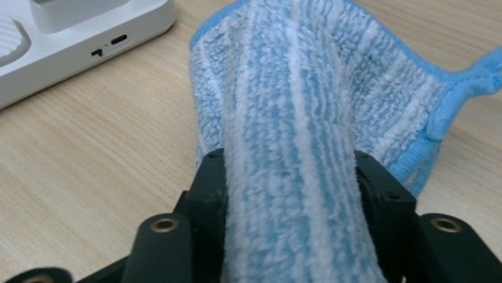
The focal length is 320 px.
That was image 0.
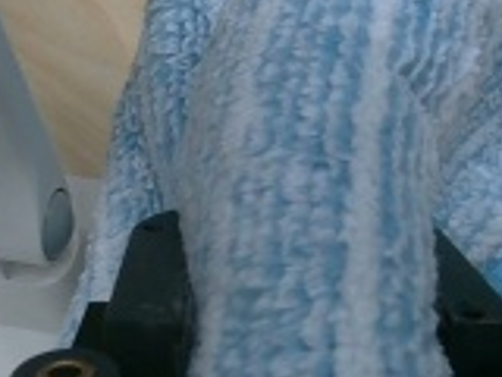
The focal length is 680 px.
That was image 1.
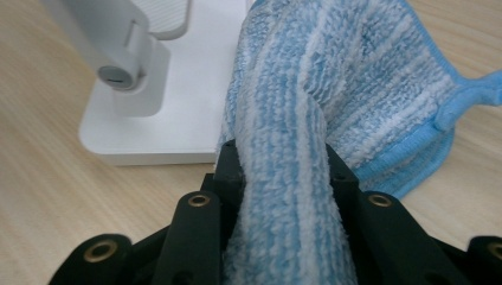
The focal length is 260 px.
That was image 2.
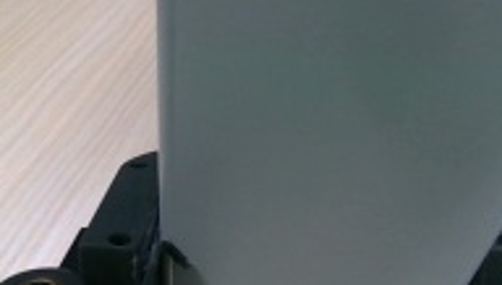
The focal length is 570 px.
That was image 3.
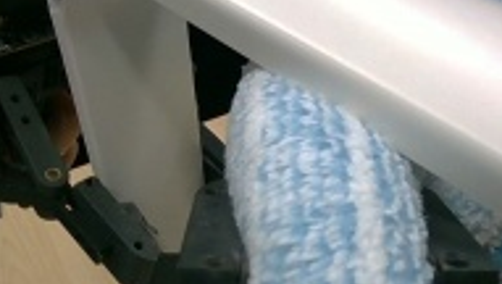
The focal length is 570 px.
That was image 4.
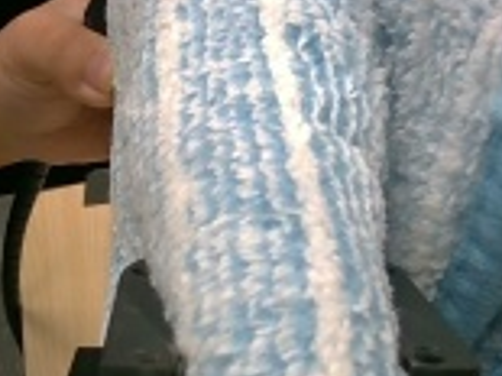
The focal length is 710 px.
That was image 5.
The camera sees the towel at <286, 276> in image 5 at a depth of 8 centimeters.
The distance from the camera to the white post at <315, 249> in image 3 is 7 centimeters.
